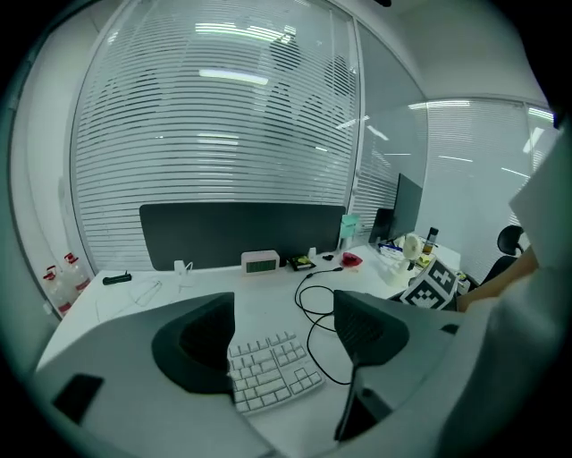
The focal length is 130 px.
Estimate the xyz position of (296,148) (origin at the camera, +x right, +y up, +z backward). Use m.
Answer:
(0.039, 0.315, -0.487)

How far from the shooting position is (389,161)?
74.1 cm

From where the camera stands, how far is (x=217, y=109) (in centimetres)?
32.9

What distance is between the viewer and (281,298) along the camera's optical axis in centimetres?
40.2

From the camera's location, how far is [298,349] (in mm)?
238

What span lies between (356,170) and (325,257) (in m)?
0.475

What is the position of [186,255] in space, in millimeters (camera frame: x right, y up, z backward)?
(-355, -96, -411)

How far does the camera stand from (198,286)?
394 mm

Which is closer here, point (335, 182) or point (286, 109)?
point (286, 109)

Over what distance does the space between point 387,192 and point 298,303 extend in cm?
95.0

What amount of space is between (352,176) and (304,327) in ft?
2.282

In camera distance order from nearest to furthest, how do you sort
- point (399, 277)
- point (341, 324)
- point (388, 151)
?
point (341, 324), point (399, 277), point (388, 151)

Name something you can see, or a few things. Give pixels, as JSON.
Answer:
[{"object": "white keyboard", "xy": [269, 371]}]

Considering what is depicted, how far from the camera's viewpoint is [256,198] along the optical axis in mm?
487

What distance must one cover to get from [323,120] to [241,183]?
17.83 inches

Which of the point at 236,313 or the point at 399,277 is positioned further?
the point at 399,277

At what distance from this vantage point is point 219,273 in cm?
47.0

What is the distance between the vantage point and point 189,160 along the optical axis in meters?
0.353
